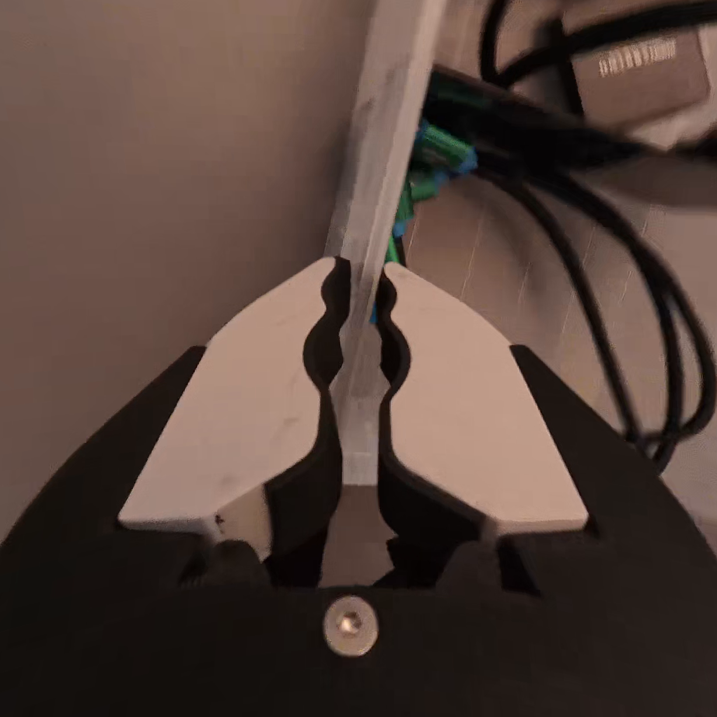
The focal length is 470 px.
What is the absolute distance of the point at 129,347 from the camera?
0.663ft

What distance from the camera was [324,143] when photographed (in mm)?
195

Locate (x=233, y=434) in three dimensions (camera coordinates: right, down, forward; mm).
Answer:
(-20, 12, 79)

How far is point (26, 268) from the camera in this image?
0.181 meters

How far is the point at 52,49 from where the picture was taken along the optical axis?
15.8 centimetres

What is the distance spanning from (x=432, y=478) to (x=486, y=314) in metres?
0.189

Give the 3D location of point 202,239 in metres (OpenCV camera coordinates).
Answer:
(-0.066, -0.052, 0.195)

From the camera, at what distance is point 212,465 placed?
74 mm

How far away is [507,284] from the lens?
0.804 ft

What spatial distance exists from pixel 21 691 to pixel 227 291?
0.169 m

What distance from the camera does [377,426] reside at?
0.201 metres

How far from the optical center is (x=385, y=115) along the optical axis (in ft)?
0.429

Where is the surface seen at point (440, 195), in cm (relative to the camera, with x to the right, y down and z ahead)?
(3.9, -8.0, 21.7)

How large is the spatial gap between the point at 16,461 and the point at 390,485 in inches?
7.78

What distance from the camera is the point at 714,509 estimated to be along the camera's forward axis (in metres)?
0.257
